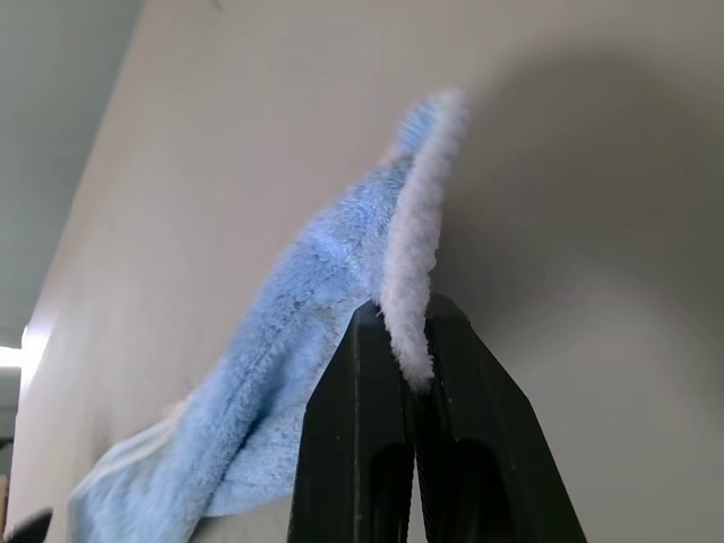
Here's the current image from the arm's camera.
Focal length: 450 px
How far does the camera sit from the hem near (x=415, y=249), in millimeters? Estimated at 76 mm.
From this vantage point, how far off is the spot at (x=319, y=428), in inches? 2.4 in, roughly.
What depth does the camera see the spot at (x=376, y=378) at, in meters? About 0.065 m.
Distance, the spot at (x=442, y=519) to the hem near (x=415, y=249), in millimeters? Close to 42 mm.
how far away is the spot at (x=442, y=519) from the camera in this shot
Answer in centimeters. The depth is 6.5 cm.
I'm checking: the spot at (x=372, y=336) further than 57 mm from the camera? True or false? true
